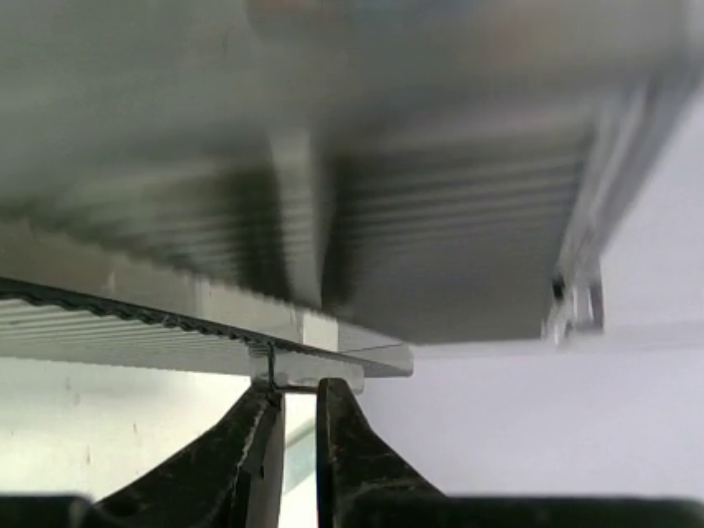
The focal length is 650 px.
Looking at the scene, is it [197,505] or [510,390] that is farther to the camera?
[510,390]

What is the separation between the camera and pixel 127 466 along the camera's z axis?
244 mm

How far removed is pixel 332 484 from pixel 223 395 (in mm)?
260

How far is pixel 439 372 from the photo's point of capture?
0.584 meters

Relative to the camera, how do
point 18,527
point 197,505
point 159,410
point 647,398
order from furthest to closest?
1. point 647,398
2. point 159,410
3. point 197,505
4. point 18,527

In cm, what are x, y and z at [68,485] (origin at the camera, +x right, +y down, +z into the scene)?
(-9.6, 7.5, 21.0)

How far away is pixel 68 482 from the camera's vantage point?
0.689 feet

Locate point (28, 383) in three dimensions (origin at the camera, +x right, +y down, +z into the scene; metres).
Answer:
(-0.102, 0.038, 0.198)

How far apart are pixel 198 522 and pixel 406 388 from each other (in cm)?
53.5

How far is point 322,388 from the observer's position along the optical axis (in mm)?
131

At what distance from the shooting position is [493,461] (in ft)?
1.812

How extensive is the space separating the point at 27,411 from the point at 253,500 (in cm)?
14.8

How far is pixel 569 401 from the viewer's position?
55.1 cm

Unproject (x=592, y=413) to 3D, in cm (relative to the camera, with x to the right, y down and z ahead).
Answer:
(20.3, 12.6, 54.4)

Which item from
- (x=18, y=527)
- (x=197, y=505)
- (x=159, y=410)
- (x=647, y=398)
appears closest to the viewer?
(x=18, y=527)

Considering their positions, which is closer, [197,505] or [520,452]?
[197,505]

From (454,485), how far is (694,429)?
0.200 m

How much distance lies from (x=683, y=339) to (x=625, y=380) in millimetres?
57

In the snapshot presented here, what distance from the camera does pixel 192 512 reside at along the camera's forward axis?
0.228ft

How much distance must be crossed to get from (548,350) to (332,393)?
0.477m

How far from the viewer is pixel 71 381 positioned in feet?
0.715

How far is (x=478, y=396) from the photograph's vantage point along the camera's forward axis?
1.872ft

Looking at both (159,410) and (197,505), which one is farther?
(159,410)
